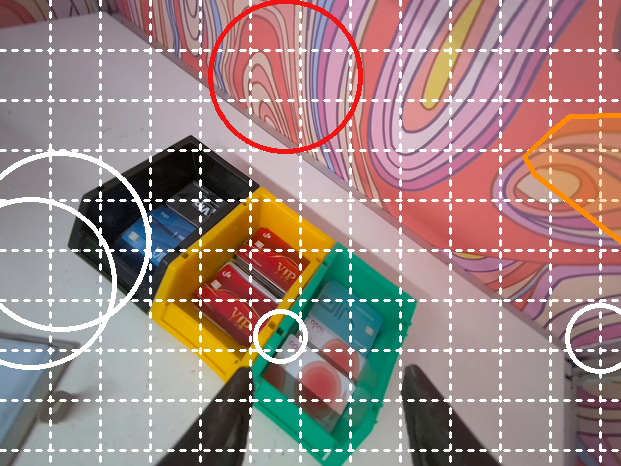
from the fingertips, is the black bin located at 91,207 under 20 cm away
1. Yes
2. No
2.

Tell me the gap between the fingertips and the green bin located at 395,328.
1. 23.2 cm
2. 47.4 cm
1.

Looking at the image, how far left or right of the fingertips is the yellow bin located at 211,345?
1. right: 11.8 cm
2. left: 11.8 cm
2.

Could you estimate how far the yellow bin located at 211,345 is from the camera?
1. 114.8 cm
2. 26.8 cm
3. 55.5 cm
2.

